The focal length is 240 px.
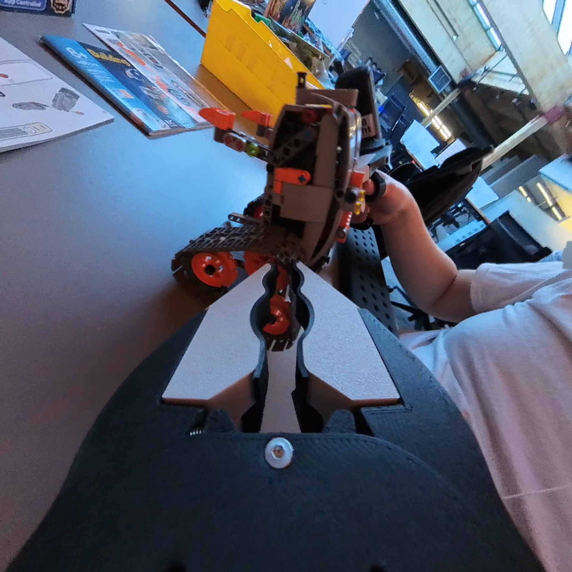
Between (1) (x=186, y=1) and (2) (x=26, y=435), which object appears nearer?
(2) (x=26, y=435)

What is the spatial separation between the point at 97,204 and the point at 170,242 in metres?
0.06

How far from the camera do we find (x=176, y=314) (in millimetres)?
175

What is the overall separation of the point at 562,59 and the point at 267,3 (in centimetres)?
646.3

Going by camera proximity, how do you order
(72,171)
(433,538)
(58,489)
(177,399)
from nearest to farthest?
1. (433,538)
2. (177,399)
3. (58,489)
4. (72,171)

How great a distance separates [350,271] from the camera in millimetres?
343

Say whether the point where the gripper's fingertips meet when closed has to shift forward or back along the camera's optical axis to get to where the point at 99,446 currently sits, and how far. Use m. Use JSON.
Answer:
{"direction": "back", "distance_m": 0.098}

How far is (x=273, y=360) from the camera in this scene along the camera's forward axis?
0.21 meters

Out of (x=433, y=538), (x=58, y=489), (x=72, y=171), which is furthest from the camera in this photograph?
(x=72, y=171)

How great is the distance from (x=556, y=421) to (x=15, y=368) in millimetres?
412

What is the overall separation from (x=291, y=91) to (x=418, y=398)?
22.41 inches

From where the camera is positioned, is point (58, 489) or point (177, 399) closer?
point (177, 399)

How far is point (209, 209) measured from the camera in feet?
0.85

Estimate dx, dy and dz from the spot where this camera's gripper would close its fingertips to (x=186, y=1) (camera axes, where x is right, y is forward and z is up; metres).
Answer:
(-0.279, 0.520, 0.783)

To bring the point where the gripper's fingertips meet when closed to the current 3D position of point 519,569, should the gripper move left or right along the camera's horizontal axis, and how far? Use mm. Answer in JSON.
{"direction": "right", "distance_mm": 39}

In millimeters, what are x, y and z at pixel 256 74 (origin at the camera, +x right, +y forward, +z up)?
(-55, 457, 403)

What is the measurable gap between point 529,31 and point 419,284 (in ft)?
21.95

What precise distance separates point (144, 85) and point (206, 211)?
20.5 cm

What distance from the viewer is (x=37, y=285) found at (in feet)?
0.44

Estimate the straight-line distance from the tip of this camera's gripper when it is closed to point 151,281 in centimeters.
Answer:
10.2

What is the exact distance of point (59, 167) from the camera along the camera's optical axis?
0.18 metres

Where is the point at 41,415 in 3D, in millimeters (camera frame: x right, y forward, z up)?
(-113, 111, -60)

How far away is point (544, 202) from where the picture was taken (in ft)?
16.28

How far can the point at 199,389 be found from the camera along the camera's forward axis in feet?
0.22

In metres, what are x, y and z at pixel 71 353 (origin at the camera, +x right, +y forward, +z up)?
(-0.115, 0.129, -0.036)

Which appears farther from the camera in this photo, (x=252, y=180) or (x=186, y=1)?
(x=186, y=1)

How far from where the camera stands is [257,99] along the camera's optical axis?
0.49m
